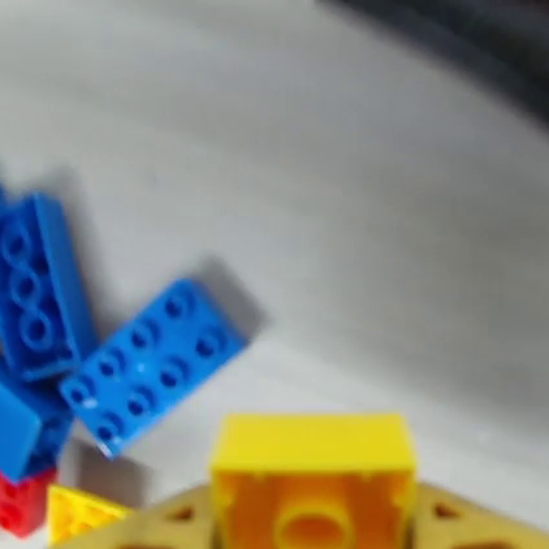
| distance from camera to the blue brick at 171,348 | 6.7 in. |
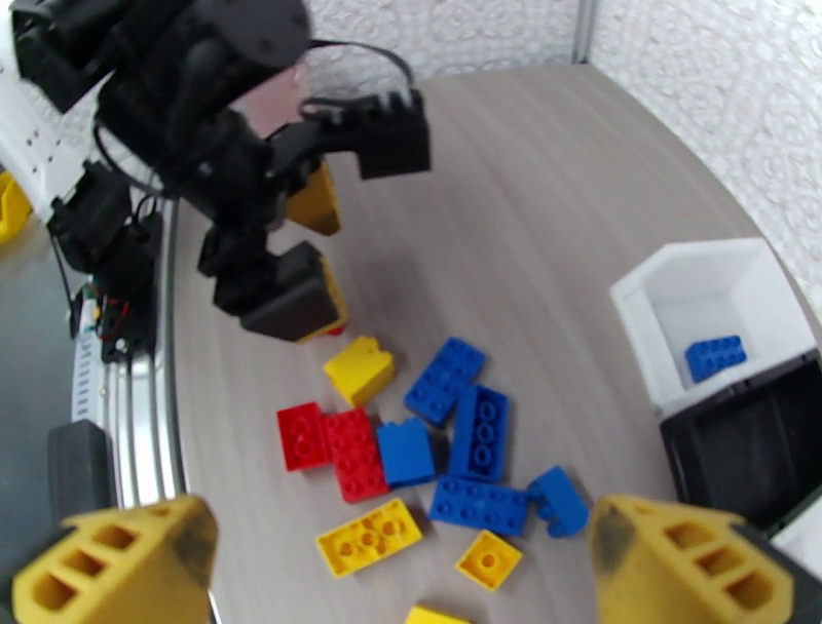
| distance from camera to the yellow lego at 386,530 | 10.2 in. |
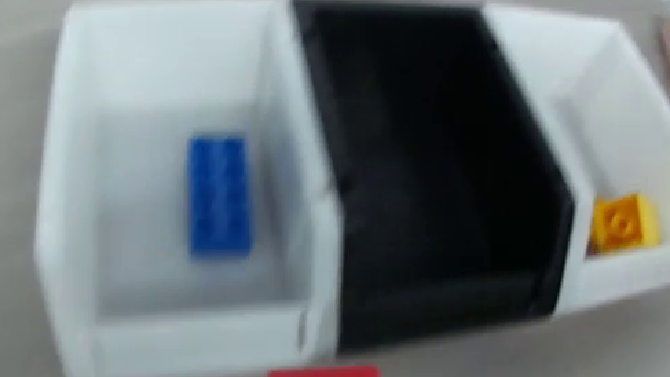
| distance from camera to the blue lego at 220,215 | 11.1 in. |
